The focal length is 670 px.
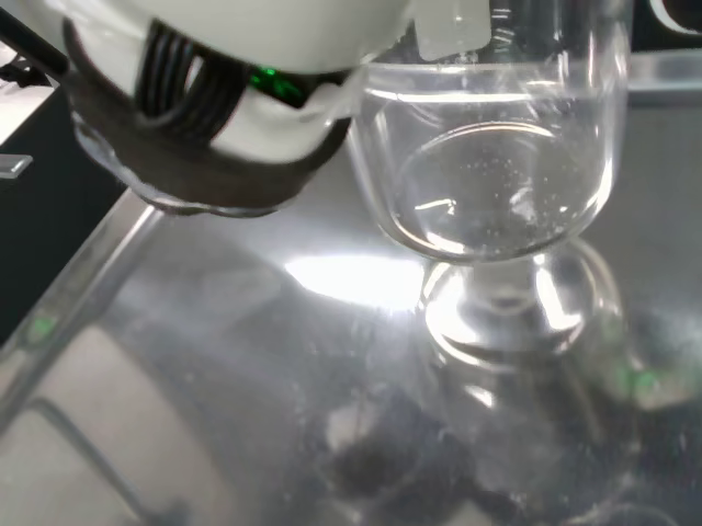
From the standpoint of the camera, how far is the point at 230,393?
236 mm

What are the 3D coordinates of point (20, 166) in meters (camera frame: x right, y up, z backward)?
(-0.190, 0.056, -0.385)

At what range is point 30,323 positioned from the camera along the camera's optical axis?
0.954 feet

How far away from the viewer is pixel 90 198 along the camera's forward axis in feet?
1.122

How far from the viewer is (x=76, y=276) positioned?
299mm

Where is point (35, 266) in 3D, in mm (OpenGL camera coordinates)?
(-149, -1, -316)

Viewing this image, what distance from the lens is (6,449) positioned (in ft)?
0.815

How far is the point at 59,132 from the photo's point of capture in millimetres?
400

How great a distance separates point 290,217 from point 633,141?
142 millimetres

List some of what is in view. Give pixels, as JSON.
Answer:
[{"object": "beaker", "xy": [494, 164]}, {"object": "pan", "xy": [221, 374]}]

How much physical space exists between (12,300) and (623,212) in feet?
0.851

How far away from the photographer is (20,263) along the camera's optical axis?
0.321m

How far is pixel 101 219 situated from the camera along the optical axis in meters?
0.327
